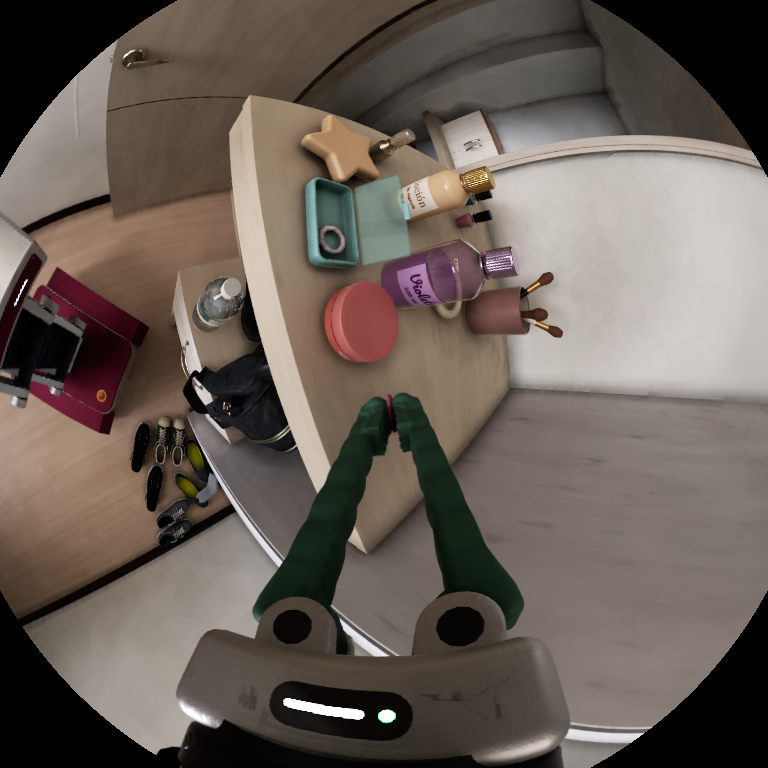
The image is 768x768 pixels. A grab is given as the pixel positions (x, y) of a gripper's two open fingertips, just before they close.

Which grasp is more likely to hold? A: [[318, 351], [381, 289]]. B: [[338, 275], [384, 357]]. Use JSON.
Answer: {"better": "B", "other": "blocked"}

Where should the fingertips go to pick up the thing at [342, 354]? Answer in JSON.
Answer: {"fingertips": [[348, 273], [366, 374]]}

